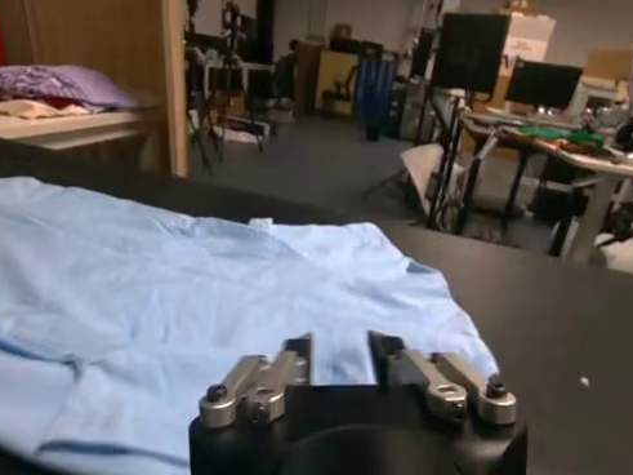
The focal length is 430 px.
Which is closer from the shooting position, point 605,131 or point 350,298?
point 350,298

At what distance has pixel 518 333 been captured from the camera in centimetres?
35.6

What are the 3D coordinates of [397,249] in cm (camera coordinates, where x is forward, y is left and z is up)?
(49.0, -9.4, -1.4)

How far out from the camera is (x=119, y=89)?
3.668ft

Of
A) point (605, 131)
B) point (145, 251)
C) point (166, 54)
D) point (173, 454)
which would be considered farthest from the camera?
point (605, 131)

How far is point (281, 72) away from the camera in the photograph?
6.14 metres

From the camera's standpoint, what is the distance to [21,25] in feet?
4.61

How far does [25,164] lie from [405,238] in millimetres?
537

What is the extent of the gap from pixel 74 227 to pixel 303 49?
6.70m

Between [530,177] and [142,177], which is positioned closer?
[142,177]

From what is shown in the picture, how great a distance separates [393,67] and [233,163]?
3.90m

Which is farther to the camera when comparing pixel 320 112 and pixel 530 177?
pixel 320 112

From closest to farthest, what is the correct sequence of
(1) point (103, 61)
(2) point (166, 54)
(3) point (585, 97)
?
1. (2) point (166, 54)
2. (1) point (103, 61)
3. (3) point (585, 97)

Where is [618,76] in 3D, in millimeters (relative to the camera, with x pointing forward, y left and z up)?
(5456, -3922, 2083)

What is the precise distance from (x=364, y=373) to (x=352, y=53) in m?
6.96

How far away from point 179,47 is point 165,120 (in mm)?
229

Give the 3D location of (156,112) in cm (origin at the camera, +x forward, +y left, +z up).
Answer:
(120.4, 44.7, 34.8)

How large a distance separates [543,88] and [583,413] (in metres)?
3.66

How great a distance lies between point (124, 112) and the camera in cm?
110.3

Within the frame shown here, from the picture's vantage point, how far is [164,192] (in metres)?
0.57

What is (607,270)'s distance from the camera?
1.673 ft

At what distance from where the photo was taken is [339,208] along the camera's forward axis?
120.13 inches

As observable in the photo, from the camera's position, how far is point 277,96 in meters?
6.23
